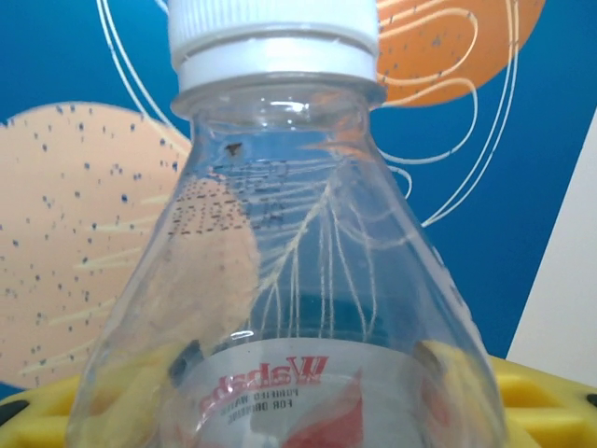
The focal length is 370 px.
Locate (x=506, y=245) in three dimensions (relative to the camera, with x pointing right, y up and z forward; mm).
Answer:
(150, -16, 264)

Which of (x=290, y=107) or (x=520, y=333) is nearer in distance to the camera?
(x=290, y=107)

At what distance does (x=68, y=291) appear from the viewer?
20.0 centimetres

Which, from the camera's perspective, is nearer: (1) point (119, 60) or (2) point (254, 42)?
(2) point (254, 42)

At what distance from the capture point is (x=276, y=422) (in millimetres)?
66

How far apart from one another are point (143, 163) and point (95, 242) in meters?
0.050

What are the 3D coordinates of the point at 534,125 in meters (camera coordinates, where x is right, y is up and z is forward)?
(0.155, 0.064, 0.238)

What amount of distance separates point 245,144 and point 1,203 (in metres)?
0.153

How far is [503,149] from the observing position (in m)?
0.238

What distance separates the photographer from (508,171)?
244 millimetres

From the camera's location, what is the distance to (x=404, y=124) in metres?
0.216

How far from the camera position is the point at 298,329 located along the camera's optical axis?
0.077 m

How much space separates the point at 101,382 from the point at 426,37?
21.8cm

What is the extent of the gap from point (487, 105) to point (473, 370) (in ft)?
0.659

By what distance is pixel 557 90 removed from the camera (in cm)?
23.3

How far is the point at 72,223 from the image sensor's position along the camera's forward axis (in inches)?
7.45

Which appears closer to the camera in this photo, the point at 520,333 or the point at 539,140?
the point at 539,140

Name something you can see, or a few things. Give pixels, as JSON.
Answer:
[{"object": "clear bottle", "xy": [289, 233]}]
